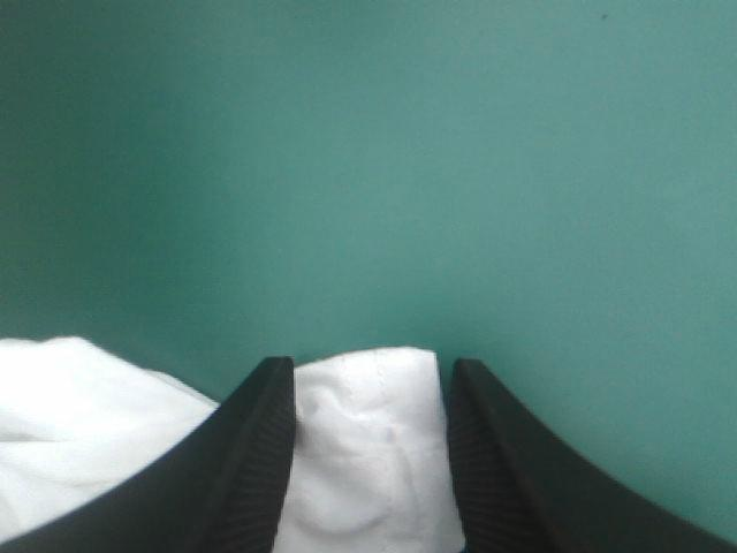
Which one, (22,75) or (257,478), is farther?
(22,75)

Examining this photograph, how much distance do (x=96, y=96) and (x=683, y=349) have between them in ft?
0.522

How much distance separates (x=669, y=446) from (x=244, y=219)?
0.109m

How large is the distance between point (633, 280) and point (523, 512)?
72 mm

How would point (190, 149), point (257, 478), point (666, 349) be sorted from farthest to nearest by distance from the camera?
point (190, 149) → point (666, 349) → point (257, 478)

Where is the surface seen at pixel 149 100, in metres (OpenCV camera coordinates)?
(-0.059, -0.040, 0.154)

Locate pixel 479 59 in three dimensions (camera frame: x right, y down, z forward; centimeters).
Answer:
(2.8, -4.8, 14.3)

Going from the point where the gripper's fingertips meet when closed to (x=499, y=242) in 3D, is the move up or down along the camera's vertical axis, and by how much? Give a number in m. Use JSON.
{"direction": "up", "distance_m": 0.034}

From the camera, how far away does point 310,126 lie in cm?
14.6

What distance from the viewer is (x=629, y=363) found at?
12.4 centimetres

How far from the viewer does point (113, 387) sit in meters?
0.132

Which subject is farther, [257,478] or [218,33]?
[218,33]

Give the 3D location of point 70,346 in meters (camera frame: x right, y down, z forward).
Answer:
(-0.071, 0.023, 0.137)

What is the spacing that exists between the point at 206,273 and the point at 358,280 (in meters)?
0.038

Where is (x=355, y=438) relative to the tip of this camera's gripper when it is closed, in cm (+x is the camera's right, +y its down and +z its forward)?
(-0.4, 0.9, 0.2)

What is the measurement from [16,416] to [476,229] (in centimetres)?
11.3

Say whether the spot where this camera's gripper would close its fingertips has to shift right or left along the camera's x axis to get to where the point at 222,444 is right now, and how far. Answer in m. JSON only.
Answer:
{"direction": "left", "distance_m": 0.023}

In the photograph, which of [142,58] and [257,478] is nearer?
[257,478]

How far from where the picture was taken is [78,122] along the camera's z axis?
15.6cm

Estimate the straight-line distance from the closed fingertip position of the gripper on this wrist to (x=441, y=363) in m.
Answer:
0.018

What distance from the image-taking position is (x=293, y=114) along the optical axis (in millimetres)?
147

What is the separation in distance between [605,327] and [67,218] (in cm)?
13.6

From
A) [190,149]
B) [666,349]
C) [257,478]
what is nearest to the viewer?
[257,478]

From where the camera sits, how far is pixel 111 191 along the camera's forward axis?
5.91 inches

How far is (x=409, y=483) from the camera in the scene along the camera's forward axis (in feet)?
0.403

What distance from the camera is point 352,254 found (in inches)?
5.43

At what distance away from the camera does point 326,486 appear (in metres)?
0.125
